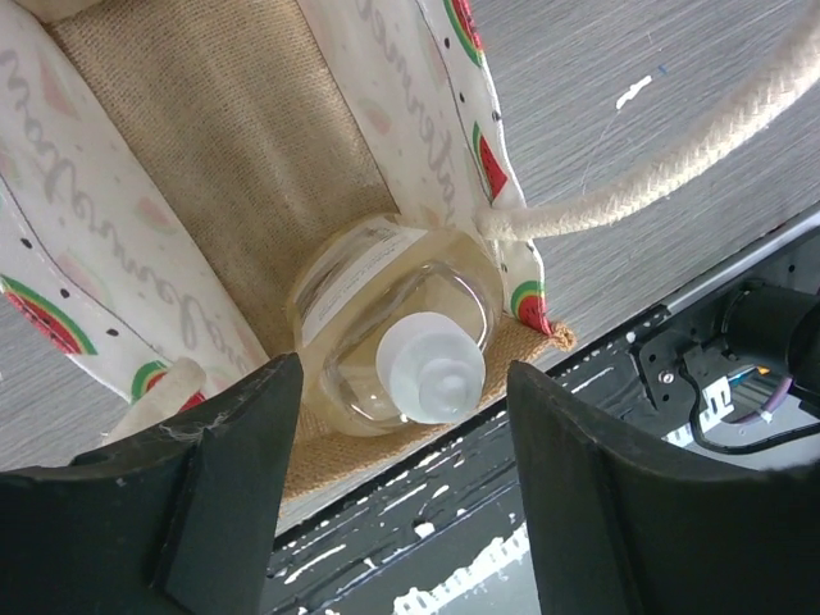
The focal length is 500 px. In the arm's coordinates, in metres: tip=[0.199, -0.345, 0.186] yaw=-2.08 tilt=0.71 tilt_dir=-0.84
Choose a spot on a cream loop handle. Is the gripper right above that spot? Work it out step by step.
Cream loop handle: at (789, 71)
Going straight down, the gripper lands at: (402, 367)
Error right in the picture ≈ 0.063 m
Error up in the picture ≈ 0.074 m
Picture right, in the arm's axes = (cos(yaw), sin(yaw)) = (cos(-2.08), sin(-2.08)) = (-0.487, -0.873)
Picture up, in the arm's axes = (-sin(yaw), cos(yaw)) = (0.873, -0.487)
Move = error right · picture right + error up · picture up = 0.063 · (-0.487, -0.873) + 0.074 · (0.873, -0.487) = (0.034, -0.091) m
Target = tip + move = (0.199, -0.345) + (0.034, -0.091) = (0.233, -0.436) m
Length of the move = √(0.034² + (-0.091)²) = 0.097 m
Lined up (within 0.02 m)? 0.097 ≥ 0.02, so no
